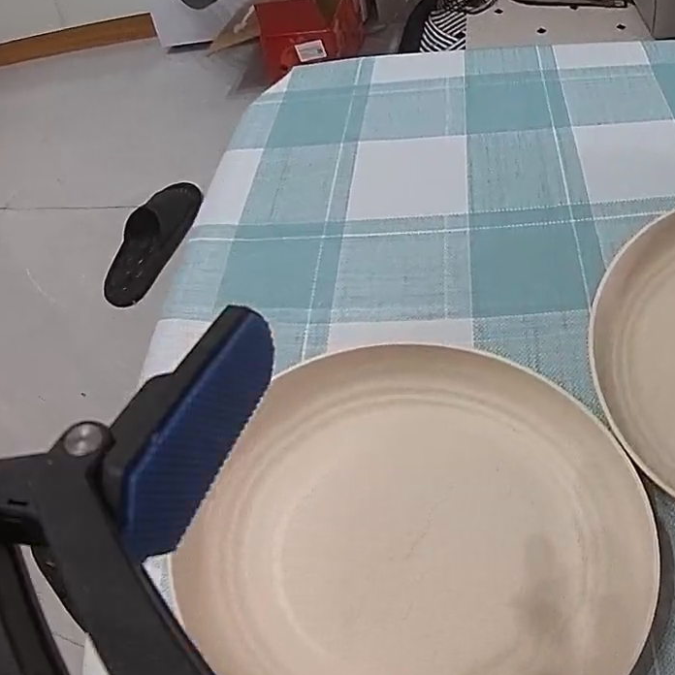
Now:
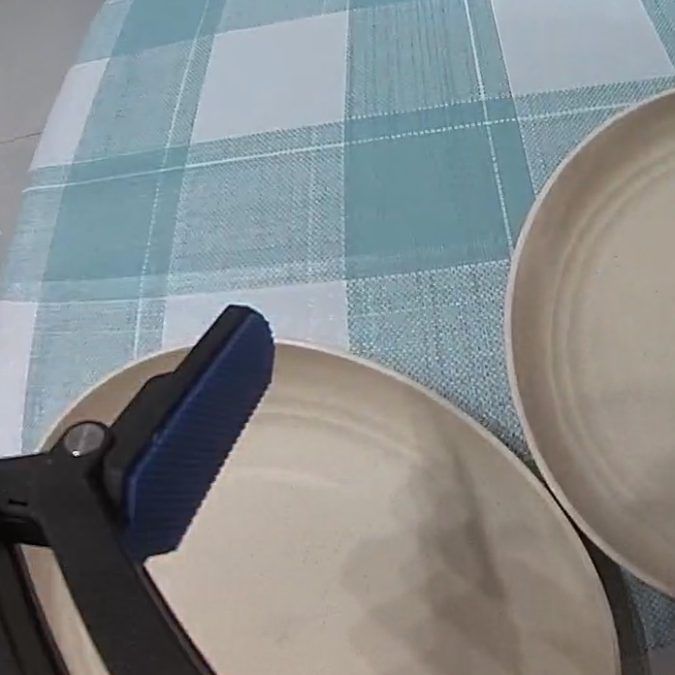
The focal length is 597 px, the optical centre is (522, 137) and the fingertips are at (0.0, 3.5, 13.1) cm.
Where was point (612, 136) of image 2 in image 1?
[660, 229]
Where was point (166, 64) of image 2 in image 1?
[318, 159]
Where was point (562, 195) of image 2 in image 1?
[624, 267]
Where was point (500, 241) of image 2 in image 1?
[582, 298]
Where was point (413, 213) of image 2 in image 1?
[521, 277]
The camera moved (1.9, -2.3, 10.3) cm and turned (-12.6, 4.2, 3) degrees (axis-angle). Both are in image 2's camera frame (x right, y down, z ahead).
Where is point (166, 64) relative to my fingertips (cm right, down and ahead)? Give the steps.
Same point in image 1: (318, 159)
Lens distortion: too large to triangulate
Estimated depth ≈ 27.3 cm
Right of the camera ≈ -18.8 cm
Down from the camera ≈ -3.9 cm
Offset = (right, down, depth) - fingertips = (-18.8, -3.9, 27.3) - (0.0, 3.5, 13.1) = (-18.8, -7.4, 14.2) cm
If I closed now, would that point be between the fingertips? no
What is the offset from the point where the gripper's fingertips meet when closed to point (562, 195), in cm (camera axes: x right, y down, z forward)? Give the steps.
Same point in image 1: (624, 267)
Lens distortion: small
With the camera's turn undone = (624, 267) rotated by (12.6, -4.2, -3) degrees = (581, 129)
Disparity in y = 129 - 195 = -66 px
Pixels from centre = 129 - 137 = -8 px
Depth = (focal length * move down - pixels from centre * move ahead) / disparity = (597 * (-2.3) - (-8) * 10.3) / (-66) = (-1373.1 - (-82.4)) / (-66) = -1290.7 / (-66) = 19.6 cm
Right of the camera = (x - centre x) * depth / focal length = (562 - 522) * 19.6 / 597 = 1.3 cm
Down from the camera = (y - centre y) * depth / focal length = (195 - 137) * 19.6 / 597 = 1.9 cm
Offset = (right, down, depth) - fingertips = (1.3, 1.9, 19.6) - (0.0, 3.5, 13.1) = (1.3, -1.6, 6.5) cm
If I closed now, would that point be between the fingertips? no
